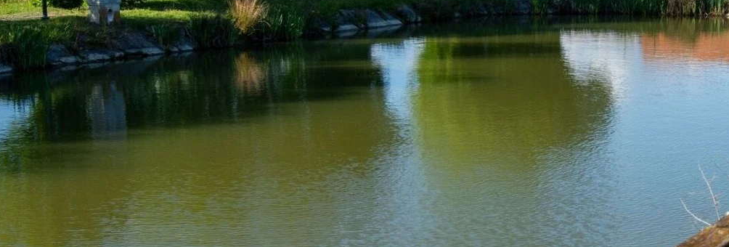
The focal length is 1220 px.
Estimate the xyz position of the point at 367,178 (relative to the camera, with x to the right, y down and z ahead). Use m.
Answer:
(0.02, 0.48, 10.65)

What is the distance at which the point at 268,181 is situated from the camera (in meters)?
10.6

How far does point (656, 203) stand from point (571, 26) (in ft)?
59.7

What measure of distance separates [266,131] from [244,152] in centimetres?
132

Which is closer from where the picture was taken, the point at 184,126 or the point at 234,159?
the point at 234,159

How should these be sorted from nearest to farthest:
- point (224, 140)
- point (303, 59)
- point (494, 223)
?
point (494, 223)
point (224, 140)
point (303, 59)

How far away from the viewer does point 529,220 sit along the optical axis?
894 centimetres

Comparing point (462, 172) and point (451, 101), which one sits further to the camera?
point (451, 101)

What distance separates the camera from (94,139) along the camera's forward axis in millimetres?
13108

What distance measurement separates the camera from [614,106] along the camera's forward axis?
1482cm

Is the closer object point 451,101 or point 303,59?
point 451,101

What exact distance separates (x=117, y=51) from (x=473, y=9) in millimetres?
11254

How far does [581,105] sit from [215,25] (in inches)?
365

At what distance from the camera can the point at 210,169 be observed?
1117 centimetres

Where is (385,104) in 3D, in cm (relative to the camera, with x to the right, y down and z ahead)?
(26, -24, 1533)

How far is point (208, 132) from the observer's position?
13314mm

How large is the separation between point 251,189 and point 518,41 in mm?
14218

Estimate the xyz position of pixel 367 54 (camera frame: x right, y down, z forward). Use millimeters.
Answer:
(50, -1185, 21240)

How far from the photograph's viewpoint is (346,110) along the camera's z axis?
48.4 ft

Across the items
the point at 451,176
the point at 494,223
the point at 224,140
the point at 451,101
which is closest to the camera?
the point at 494,223

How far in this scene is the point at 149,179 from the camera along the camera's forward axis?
10869 millimetres

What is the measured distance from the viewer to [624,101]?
601 inches

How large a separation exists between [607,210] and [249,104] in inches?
277
